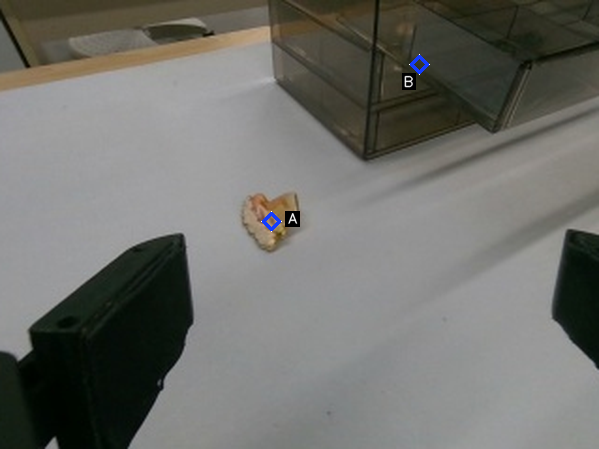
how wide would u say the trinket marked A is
0.026 meters.
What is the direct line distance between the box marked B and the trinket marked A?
0.108 meters.
